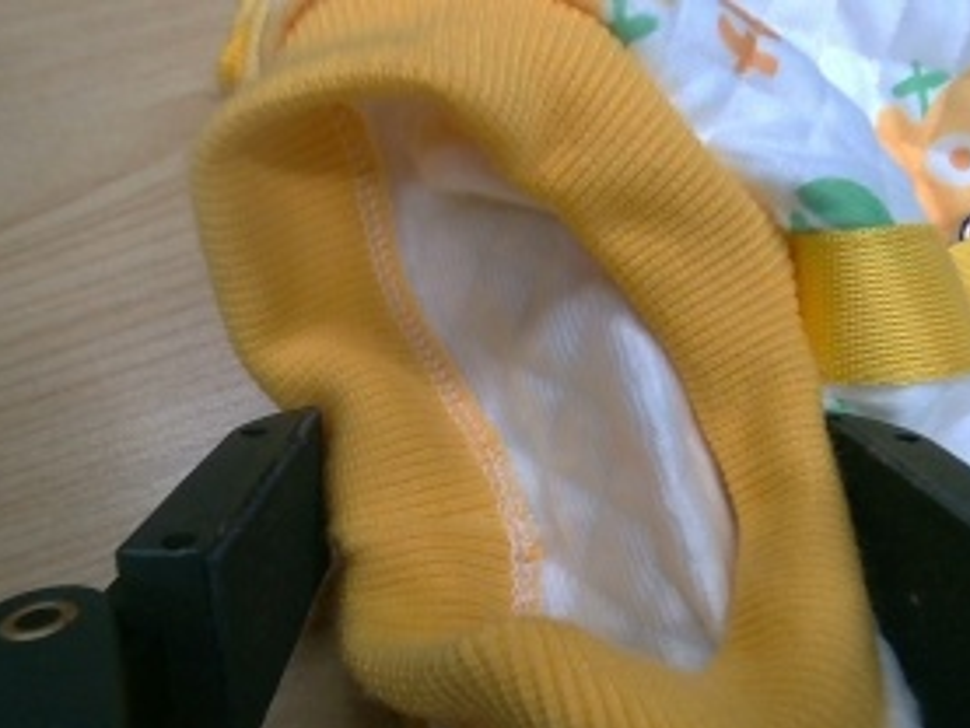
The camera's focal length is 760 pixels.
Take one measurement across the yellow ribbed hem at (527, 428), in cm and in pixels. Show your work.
Actual size ≈ 5.6 cm
Edge pixels: (330, 475), (811, 361)
Apparent size = sqrt((811 - 330)^2 + (475 - 361)^2) = 494 px
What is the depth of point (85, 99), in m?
0.137
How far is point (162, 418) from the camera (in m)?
0.115
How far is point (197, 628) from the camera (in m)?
0.065
